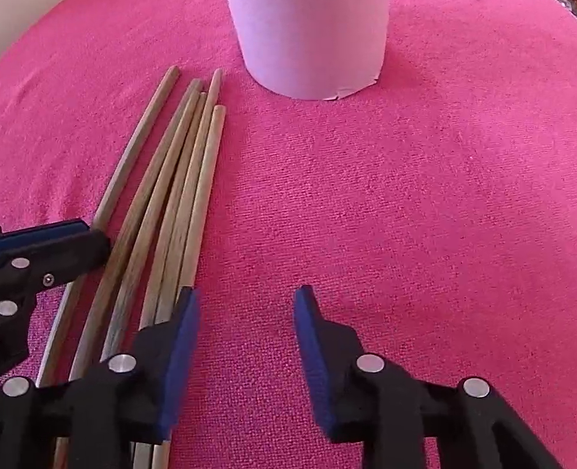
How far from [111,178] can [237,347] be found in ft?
0.338

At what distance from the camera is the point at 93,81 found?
18.9 cm

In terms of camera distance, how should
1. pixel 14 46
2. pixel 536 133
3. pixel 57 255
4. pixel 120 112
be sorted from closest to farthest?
1. pixel 57 255
2. pixel 536 133
3. pixel 120 112
4. pixel 14 46

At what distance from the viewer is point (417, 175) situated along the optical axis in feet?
0.479

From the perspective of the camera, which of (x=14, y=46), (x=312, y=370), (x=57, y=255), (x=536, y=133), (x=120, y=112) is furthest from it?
(x=14, y=46)

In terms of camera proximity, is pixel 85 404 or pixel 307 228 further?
pixel 307 228

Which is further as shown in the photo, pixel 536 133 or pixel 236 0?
pixel 536 133

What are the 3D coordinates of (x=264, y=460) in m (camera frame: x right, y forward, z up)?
(-0.006, 0.109, -0.080)

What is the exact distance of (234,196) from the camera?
5.92 inches

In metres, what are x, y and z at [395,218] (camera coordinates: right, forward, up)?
(0.043, 0.140, 0.006)

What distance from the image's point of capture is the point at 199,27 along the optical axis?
0.197 m

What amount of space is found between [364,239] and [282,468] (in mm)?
91

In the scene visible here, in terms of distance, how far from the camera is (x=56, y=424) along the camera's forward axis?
6.0 centimetres

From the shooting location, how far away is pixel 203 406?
11.8 centimetres

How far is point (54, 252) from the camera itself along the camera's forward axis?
0.118 m

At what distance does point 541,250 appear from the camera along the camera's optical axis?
0.128m

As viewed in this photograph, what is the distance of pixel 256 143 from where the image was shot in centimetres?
16.0

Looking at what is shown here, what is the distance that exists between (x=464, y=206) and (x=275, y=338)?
9.3 centimetres

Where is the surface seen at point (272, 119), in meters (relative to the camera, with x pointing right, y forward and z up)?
(-0.007, 0.164, 0.054)

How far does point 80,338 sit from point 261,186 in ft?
0.338

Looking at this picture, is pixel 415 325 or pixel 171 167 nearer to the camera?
pixel 415 325

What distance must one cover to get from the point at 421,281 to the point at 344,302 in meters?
0.031

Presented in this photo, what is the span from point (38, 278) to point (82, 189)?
0.064 metres
